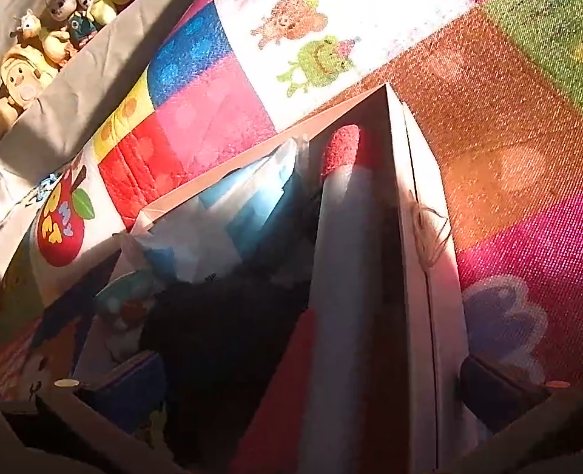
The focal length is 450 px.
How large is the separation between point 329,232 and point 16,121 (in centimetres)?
189.5

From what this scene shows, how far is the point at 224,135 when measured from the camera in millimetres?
397

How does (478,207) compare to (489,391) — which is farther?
(478,207)

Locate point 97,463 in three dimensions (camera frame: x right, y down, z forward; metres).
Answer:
(-0.032, 0.037, 0.063)

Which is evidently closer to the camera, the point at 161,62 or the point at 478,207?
the point at 478,207

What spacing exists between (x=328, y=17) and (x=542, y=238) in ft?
0.868

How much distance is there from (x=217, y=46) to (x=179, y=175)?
128mm

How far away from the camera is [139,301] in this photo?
233 millimetres

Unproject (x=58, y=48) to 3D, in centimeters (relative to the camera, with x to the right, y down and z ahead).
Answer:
(-91.6, -73.6, 149.4)

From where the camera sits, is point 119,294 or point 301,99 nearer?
point 119,294

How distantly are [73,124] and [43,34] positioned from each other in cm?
40.5

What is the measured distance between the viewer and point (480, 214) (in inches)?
8.69

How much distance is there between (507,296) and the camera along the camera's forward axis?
18.4 cm

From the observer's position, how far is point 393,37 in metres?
0.331

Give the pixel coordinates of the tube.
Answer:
[340,263]

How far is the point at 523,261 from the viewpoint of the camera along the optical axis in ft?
0.619

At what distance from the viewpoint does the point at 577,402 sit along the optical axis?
72mm

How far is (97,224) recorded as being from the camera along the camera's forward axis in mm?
471
